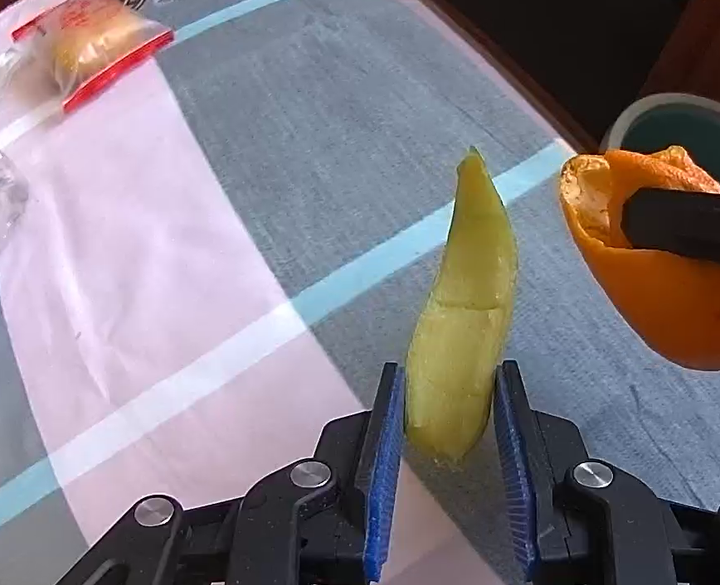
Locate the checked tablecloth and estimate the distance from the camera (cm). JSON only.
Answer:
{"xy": [262, 178], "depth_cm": 23.7}

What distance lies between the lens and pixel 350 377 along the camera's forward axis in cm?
19.8

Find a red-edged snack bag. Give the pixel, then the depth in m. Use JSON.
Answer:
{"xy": [96, 43], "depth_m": 0.250}

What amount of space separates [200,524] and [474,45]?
94.7 centimetres

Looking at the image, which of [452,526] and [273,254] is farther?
[273,254]

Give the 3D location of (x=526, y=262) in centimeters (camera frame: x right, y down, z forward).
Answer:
(7.3, -1.3, 21.5)

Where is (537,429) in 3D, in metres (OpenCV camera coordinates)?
(0.033, 0.027, 0.091)

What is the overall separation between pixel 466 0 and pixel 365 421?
3.073 feet

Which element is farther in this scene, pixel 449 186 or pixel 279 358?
pixel 449 186

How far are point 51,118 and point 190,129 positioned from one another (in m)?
0.103

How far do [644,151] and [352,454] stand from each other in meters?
0.393

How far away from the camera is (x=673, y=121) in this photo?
34.4cm

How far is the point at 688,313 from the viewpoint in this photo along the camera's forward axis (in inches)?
4.62

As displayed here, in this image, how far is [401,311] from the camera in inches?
8.20

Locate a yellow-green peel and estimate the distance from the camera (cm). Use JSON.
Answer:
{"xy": [464, 312], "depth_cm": 13.1}

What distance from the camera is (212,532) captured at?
7.5 centimetres

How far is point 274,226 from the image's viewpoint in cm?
22.6

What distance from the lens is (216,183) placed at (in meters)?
0.237

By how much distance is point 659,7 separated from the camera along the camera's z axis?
0.472 metres

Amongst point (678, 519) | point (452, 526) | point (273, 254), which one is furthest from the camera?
point (273, 254)
